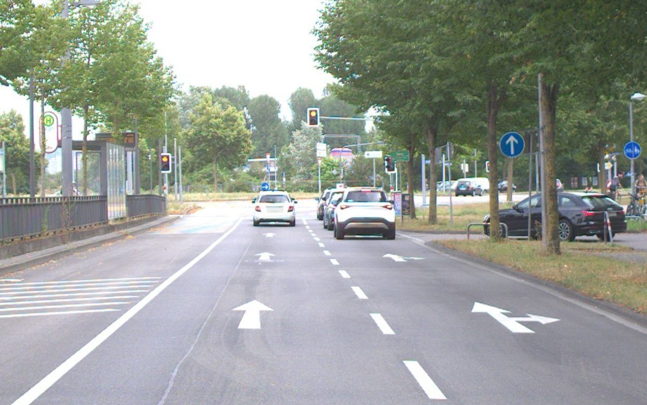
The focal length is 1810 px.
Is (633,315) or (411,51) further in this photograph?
(411,51)

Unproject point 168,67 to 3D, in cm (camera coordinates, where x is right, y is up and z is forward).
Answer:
(-578, 500, 6730)

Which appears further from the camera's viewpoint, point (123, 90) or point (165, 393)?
point (123, 90)

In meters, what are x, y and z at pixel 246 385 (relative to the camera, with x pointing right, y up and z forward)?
(-0.60, -1.41, 14.06)

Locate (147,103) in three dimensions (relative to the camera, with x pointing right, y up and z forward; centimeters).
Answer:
(-653, 363, 6690)

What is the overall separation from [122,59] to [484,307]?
34299 mm

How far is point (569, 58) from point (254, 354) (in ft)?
65.3

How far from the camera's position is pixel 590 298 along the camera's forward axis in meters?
25.7

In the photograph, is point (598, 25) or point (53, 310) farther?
point (598, 25)

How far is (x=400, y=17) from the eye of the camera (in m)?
46.5

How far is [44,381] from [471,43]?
86.1 feet

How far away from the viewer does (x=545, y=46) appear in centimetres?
3519

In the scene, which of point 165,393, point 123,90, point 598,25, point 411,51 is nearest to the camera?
point 165,393

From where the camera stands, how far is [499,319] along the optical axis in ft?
70.6

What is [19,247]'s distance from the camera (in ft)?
116

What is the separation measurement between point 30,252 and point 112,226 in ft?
57.0

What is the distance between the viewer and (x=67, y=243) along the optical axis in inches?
1684

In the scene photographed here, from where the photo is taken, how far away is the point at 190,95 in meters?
67.5

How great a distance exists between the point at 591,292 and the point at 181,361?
1113cm

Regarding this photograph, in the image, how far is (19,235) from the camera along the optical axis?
36.3 metres

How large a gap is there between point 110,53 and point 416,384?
44.7m

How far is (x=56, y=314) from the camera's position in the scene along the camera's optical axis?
21.8 meters

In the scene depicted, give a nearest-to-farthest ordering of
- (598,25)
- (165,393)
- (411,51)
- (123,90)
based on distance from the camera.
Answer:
(165,393)
(598,25)
(411,51)
(123,90)
